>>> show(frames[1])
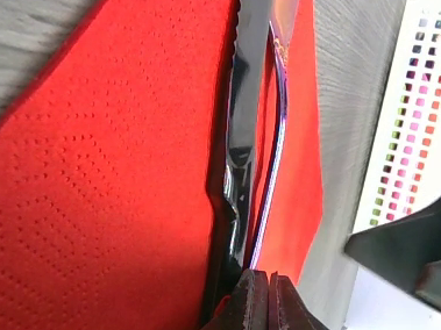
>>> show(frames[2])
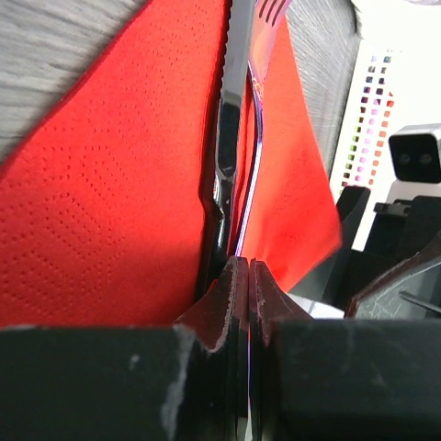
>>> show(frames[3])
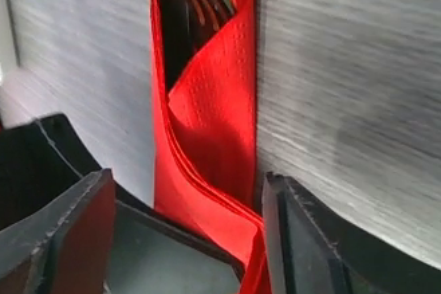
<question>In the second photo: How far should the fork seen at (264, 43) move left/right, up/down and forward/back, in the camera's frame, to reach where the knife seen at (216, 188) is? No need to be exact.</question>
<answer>2 centimeters left, 5 centimeters down, 1 centimeter back</answer>
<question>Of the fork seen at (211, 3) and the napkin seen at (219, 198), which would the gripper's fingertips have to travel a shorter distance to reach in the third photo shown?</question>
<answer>The napkin</answer>
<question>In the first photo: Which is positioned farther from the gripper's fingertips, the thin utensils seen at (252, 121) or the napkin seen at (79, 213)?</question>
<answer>The napkin</answer>
